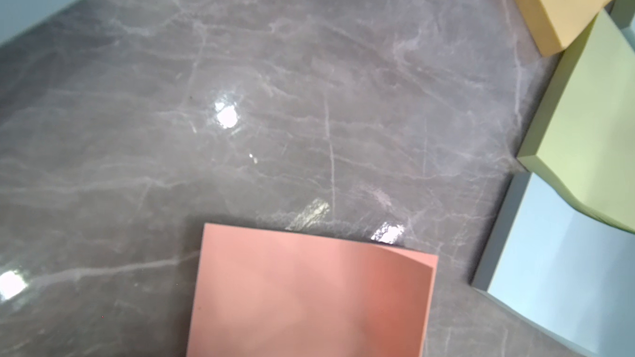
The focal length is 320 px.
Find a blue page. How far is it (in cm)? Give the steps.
Pixel: (589, 280)
Edges: (555, 338), (610, 226)
Size in pixels = √((610 - 555)² + (338 - 226)²) = 125 px
Physical size ≈ 5.3 cm
Depth = focal length × physical size / size in pixels = 320 × 5.3 / 125 = 13.6 cm
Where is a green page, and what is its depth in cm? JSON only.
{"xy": [624, 124], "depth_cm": 14.7}
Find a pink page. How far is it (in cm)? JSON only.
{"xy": [309, 312], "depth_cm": 10.4}
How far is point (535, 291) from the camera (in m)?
0.136
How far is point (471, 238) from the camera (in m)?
0.135
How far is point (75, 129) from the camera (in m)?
0.088
